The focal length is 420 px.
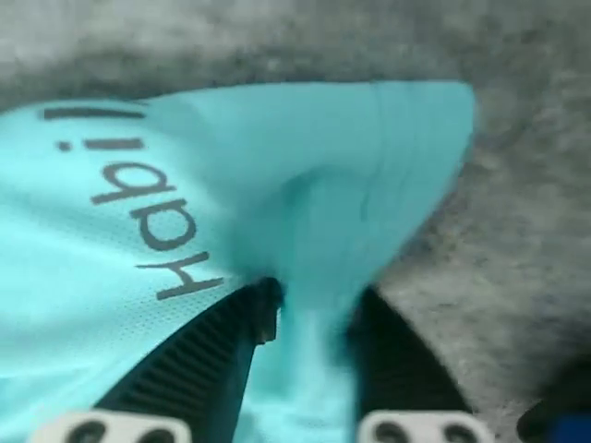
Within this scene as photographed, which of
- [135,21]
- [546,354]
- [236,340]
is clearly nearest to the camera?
[135,21]

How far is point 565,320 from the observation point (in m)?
0.118

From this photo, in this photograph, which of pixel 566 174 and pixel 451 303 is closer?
pixel 566 174

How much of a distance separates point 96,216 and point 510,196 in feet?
0.329

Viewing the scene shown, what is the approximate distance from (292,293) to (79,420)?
6.2cm

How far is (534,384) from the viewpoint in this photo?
0.447 feet

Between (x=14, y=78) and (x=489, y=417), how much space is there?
0.171 m

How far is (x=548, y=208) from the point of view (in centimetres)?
9.6

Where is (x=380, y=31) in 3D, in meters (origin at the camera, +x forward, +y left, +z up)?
(0.077, -0.014, 0.035)

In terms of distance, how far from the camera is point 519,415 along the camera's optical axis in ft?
0.483

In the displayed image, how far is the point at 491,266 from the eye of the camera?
0.106 m

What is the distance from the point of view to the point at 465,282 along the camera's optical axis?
11.0 centimetres

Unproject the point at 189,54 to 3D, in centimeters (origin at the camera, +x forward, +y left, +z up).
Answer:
(8.0, 2.2, 3.2)

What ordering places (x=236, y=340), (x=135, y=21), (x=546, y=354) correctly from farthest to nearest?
(x=546, y=354) > (x=236, y=340) > (x=135, y=21)

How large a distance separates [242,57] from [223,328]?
0.062 meters

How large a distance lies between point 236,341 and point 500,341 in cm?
7.9

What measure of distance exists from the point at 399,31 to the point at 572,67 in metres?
0.033

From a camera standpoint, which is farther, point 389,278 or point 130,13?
point 389,278

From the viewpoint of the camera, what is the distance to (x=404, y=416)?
7.5 centimetres

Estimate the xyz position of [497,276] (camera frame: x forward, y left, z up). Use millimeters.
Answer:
(108, -50, -14)

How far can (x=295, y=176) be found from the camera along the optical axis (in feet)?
0.330

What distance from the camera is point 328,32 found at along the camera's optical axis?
0.077 metres
